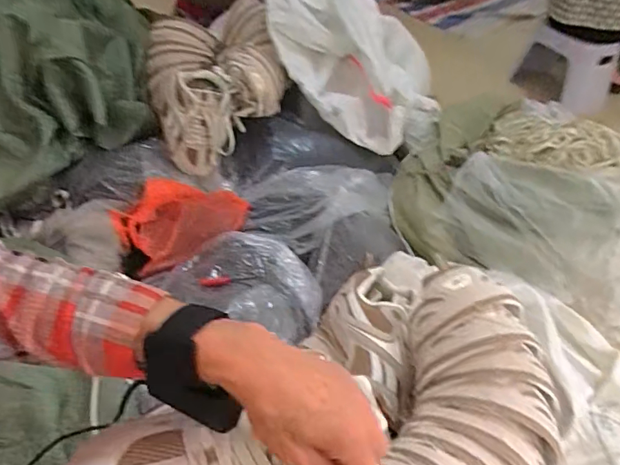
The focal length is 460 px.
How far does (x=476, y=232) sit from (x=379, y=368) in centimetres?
53.9

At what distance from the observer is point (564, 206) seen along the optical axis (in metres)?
0.959

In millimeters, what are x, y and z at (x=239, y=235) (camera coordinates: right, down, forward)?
(-139, 6, 939)

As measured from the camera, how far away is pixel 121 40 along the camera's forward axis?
128.9 cm

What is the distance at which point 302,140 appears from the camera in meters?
1.155

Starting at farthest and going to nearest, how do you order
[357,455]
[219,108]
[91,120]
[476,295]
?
[91,120], [219,108], [476,295], [357,455]

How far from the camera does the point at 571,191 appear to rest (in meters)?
0.956

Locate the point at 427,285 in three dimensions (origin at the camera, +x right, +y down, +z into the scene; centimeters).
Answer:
(15.0, 6.7, 57.4)

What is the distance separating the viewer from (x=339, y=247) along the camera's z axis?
0.990m

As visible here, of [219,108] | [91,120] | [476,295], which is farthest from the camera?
[91,120]

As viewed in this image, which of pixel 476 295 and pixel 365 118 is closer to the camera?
pixel 476 295

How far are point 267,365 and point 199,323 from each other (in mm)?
56

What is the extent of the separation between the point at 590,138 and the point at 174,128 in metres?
1.000

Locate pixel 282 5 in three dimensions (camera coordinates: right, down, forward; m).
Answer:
(-0.058, -0.514, 1.073)

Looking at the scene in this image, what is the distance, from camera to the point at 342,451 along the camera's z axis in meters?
0.276

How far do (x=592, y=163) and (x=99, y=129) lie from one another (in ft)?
3.911

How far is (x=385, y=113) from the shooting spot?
115.7 centimetres

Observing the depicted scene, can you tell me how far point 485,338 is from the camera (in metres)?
0.513

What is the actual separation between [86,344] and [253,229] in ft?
2.317

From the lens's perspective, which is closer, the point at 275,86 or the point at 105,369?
the point at 105,369

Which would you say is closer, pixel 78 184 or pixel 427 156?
pixel 78 184

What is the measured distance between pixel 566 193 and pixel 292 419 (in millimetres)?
909

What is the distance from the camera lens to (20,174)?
105.0 cm
